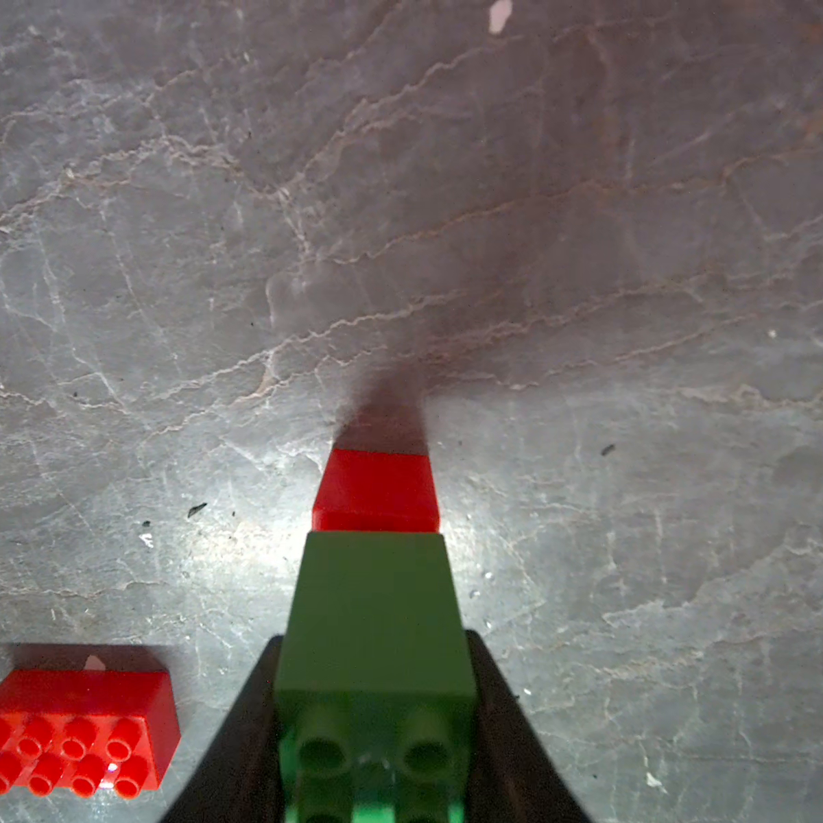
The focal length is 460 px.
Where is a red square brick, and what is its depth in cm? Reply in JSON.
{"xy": [376, 492], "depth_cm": 12.7}
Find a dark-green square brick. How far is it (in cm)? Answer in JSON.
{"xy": [376, 605], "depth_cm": 8.8}
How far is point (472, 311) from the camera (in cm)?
13.7
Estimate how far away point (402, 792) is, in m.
0.074
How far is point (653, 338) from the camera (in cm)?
13.6
